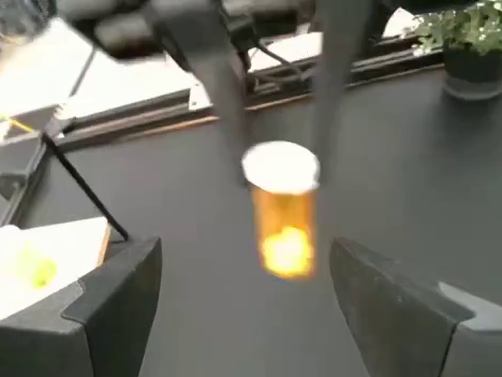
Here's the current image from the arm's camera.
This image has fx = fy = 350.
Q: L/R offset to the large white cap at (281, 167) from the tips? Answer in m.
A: 0.017m right
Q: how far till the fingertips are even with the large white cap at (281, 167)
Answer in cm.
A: 4.7cm
